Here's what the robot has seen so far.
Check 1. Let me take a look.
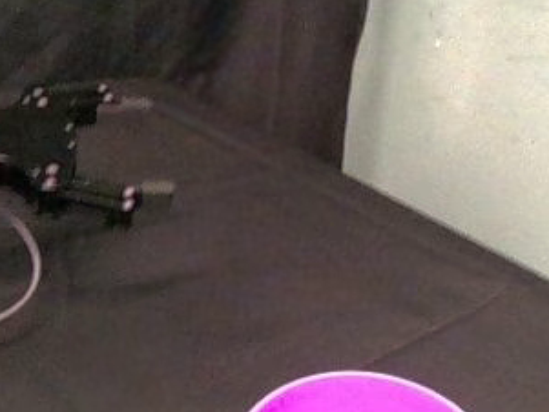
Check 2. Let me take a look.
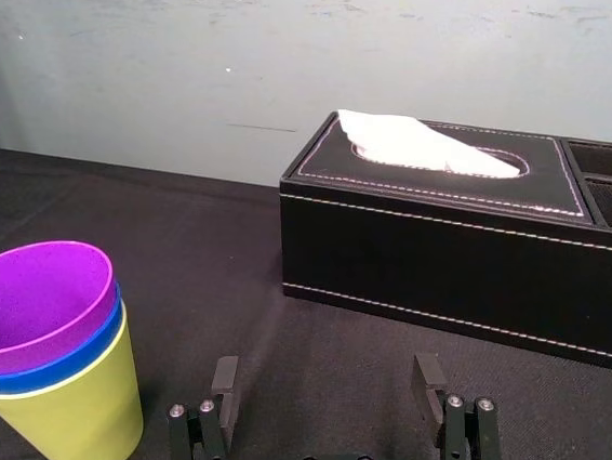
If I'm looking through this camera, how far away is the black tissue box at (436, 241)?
About 0.247 m from the camera.
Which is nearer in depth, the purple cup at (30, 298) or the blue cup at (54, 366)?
The closer one is the blue cup.
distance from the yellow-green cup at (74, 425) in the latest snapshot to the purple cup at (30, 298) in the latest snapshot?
It comes to 0.062 m.
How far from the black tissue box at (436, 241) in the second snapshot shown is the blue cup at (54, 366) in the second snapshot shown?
They're about 0.197 m apart.
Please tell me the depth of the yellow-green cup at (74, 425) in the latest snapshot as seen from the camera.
It's 0.171 m away.
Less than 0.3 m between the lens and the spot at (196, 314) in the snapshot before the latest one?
no
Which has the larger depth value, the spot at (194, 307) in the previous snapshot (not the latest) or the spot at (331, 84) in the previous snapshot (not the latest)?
Looks like the spot at (331, 84) in the previous snapshot (not the latest).
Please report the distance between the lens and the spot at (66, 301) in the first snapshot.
About 0.469 m from the camera.
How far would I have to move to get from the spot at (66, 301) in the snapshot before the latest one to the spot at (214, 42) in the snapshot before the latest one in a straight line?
roughly 0.555 m
